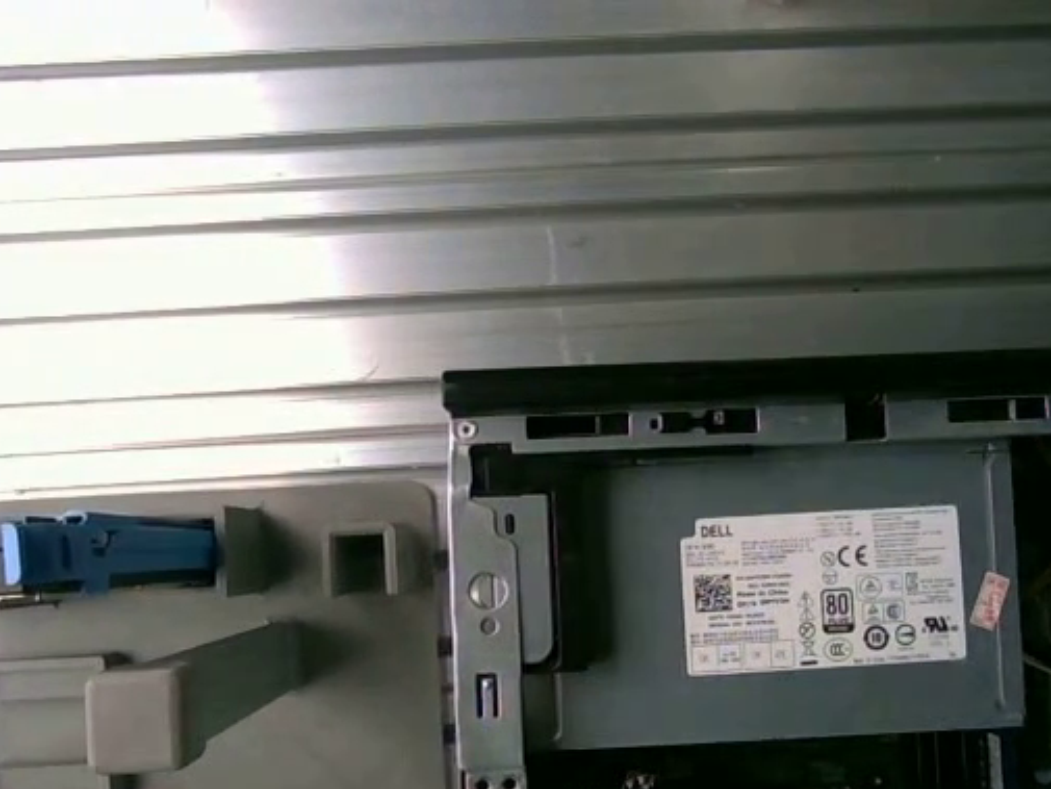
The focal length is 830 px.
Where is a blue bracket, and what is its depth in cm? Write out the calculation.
Location: (92, 552)
Endpoints: (107, 515), (107, 592)
Span in the image = 592 − 515 = 77 px
True span ≈ 2.4 cm
Distance from the camera = focal length × true span / span in the image = 830 × 2.4 / 77 = 25.9 cm
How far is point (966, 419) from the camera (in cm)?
21.7
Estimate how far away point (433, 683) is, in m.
0.37
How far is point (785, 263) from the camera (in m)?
0.39
